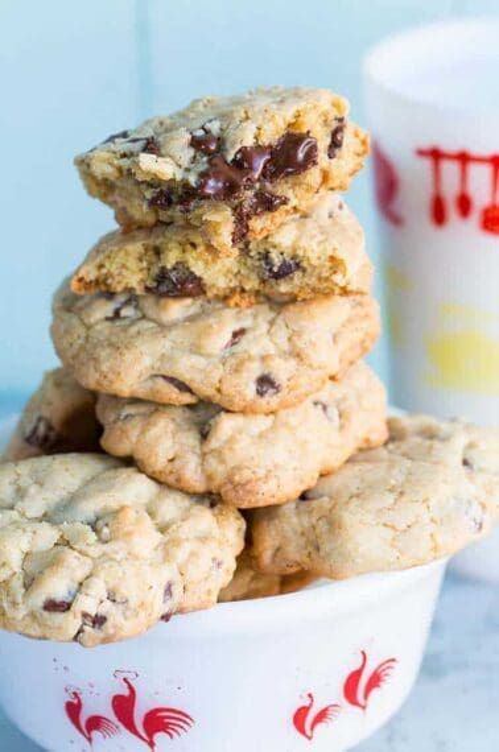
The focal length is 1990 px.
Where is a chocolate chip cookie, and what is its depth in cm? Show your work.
Position in the image: (210, 347)
Edges: (54, 342), (368, 347)
Span in pixels = sqrt((368 - 54)^2 + (347 - 342)^2) = 314 px
True span ≈ 7.4 cm
Distance from the camera = focal length * true span / span in pixels = 1990 * 7.4 / 314 = 46.9 cm
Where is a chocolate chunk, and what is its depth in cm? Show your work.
Position in the image: (176, 282)
Edges: (147, 286), (202, 284)
Span in pixels = sqrt((202 - 147)^2 + (286 - 284)^2) = 55 px
True span ≈ 1.3 cm
Distance from the camera = focal length * true span / span in pixels = 1990 * 1.3 / 55 = 47.0 cm
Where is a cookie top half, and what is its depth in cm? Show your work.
Position in the image: (229, 161)
Edges: (86, 188), (366, 137)
Span in pixels = sqrt((366 - 86)^2 + (188 - 137)^2) = 285 px
True span ≈ 6.5 cm
Distance from the camera = focal length * true span / span in pixels = 1990 * 6.5 / 285 = 45.4 cm
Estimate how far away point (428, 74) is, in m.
0.587
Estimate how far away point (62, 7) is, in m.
0.658
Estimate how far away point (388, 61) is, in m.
0.584
